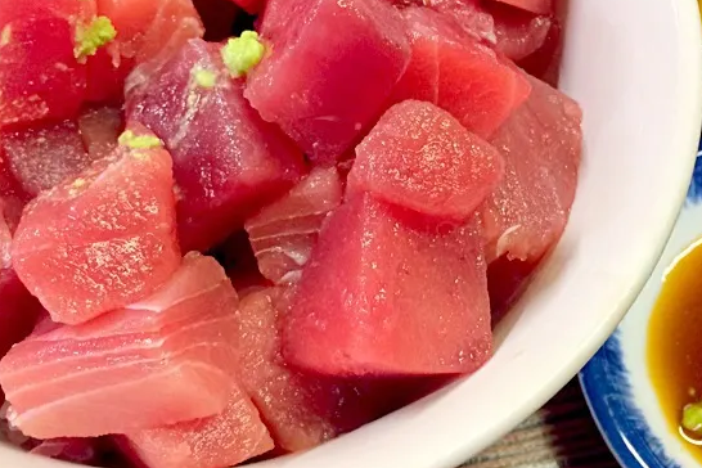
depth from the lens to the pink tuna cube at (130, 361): 0.19 m
